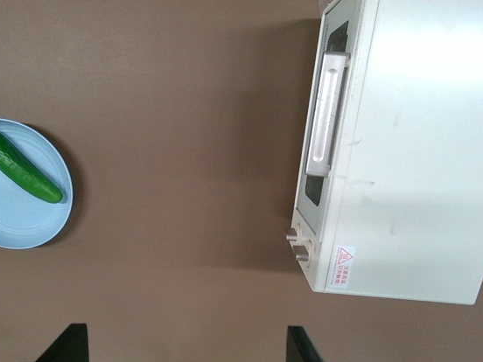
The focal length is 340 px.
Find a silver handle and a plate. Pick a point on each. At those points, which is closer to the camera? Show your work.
Silver handle: at (334, 61), depth ≈ 35.5 cm
Plate: at (5, 216), depth ≈ 60.3 cm
Depths: 35.5 < 60.3
Closer to the camera: silver handle
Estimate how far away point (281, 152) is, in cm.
57.1
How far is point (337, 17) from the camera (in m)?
0.42
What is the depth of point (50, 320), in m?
0.67
